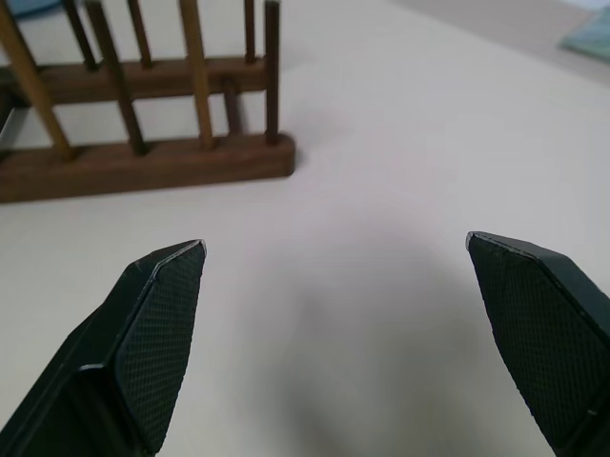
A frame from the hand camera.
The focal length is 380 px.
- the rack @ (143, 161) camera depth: 207 mm.
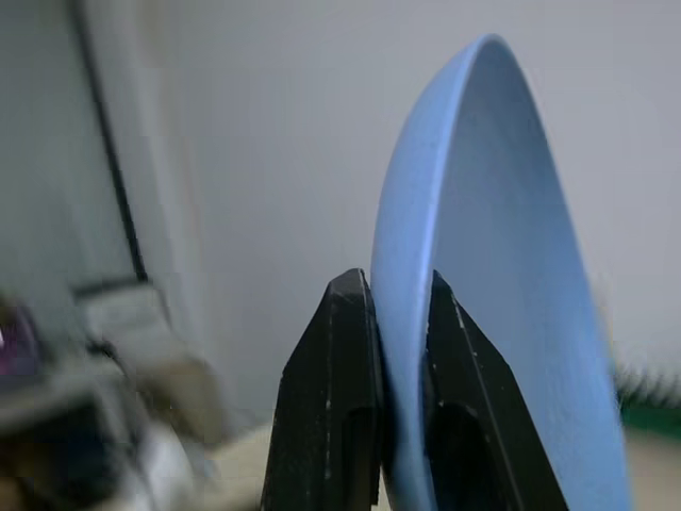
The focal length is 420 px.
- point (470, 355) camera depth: 63 mm.
